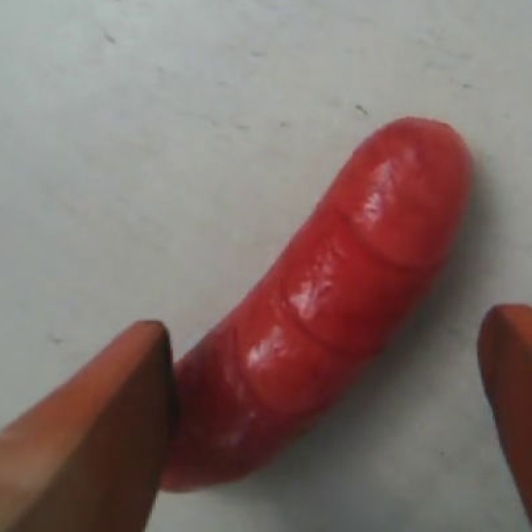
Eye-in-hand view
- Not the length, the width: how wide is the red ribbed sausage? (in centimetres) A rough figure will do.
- 3 centimetres
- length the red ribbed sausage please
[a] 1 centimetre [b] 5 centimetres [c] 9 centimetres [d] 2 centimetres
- [c]
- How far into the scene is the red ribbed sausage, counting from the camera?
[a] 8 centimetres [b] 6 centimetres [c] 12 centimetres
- [c]
